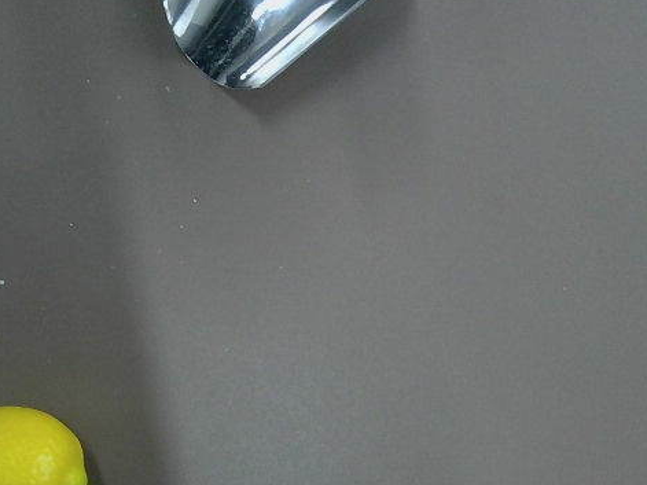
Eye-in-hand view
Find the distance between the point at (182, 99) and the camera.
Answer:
351 millimeters
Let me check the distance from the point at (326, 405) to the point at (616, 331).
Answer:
175 millimeters
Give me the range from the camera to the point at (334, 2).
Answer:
328 millimeters
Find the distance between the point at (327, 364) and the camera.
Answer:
370 millimeters
